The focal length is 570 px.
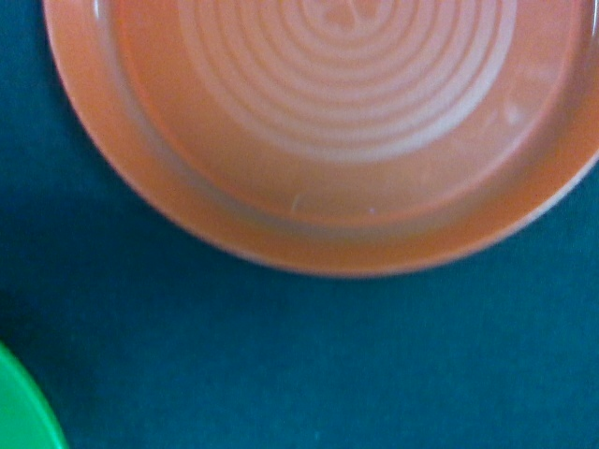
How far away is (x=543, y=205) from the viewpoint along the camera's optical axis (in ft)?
0.576

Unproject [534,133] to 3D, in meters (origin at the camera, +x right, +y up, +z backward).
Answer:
(0.076, 0.030, -0.187)

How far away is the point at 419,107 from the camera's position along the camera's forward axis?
0.190m

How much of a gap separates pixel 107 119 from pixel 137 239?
0.040 meters

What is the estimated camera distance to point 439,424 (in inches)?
7.49

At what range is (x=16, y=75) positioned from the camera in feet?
0.628

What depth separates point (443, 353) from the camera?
0.624 feet

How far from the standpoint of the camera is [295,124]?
0.190 meters

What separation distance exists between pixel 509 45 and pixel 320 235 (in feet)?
0.291

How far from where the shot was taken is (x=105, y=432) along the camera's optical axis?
19.1 centimetres

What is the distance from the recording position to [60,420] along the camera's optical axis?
0.191 metres

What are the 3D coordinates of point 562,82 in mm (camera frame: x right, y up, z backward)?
(86, 47, -188)

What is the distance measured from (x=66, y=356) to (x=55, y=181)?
0.192ft

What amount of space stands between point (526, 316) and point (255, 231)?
0.308ft

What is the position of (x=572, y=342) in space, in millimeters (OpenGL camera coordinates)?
(90, -39, -189)

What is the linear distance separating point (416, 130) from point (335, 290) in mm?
60

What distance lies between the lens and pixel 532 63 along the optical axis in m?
0.189

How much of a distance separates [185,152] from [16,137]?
0.188 feet
